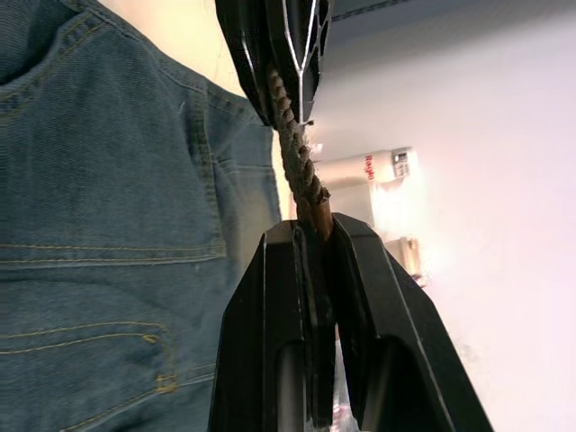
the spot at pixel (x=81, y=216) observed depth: 180 mm
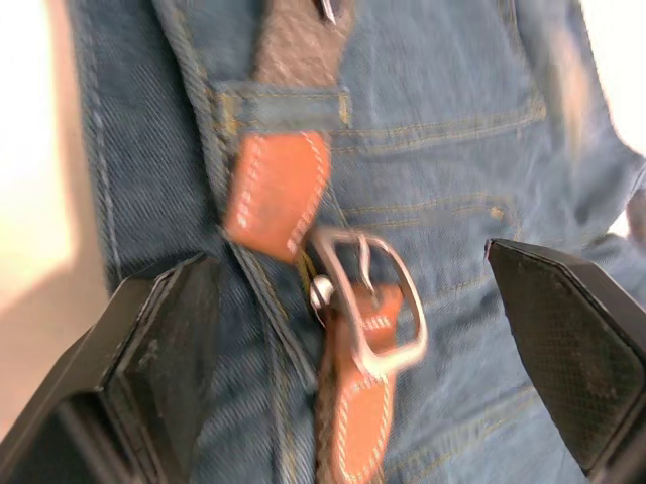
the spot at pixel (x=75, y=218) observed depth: 94 mm
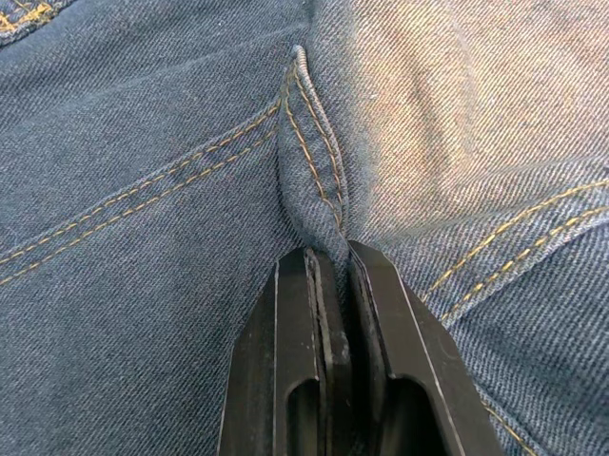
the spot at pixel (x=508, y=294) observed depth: 86 mm
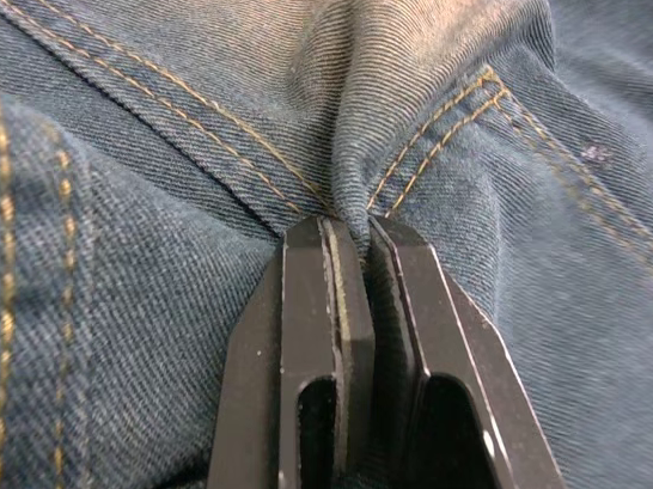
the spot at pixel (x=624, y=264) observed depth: 114 mm
